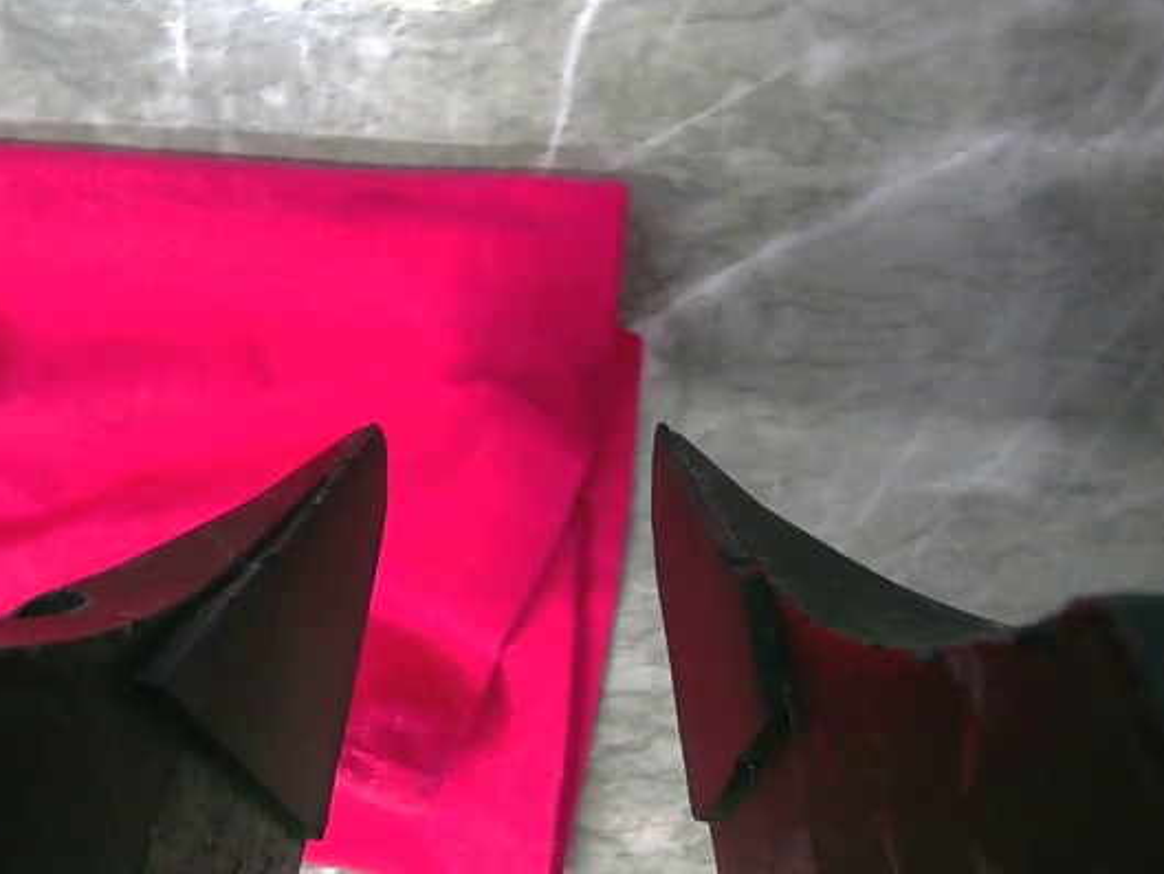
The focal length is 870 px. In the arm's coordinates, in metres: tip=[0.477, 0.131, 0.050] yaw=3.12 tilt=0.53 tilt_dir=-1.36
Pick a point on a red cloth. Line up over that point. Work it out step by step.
Red cloth: pixel (84, 346)
Going straight down, the gripper lands at: (542, 374)
Gap right in the image: about -0.103 m
Gap up in the image: about 0.002 m
Image right, in the arm's axes = (cos(yaw), sin(yaw)) = (cos(3.12), sin(3.12)) = (-1.000, 0.022)
Image up, in the arm's axes = (-sin(yaw), cos(yaw)) = (-0.022, -1.000)
Move = gap right * image right + gap up * image up = -0.103 * (-1.000, 0.022) + 0.002 * (-0.022, -1.000) = (0.103, -0.004) m
New position = tip + move = (0.477, 0.131) + (0.103, -0.004) = (0.580, 0.127) m
Distance to move = sqrt(0.103^2 + (-0.004)^2) = 0.103 m
Lined up before the move (within 0.02 m)? 0.103 >= 0.02, so no
